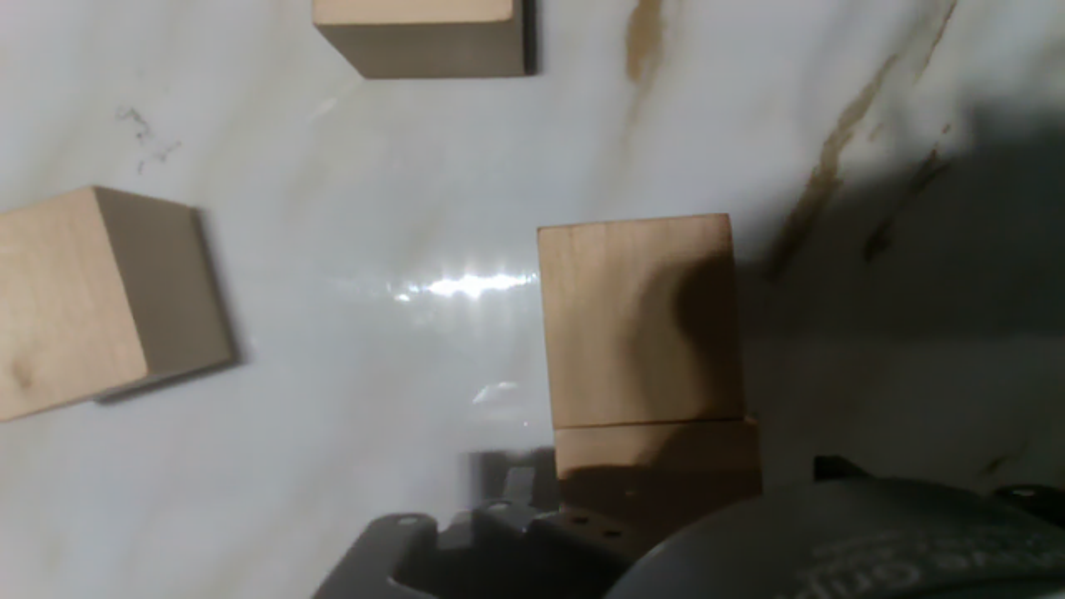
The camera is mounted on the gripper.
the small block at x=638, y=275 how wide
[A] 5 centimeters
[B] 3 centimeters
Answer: [A] 5 centimeters
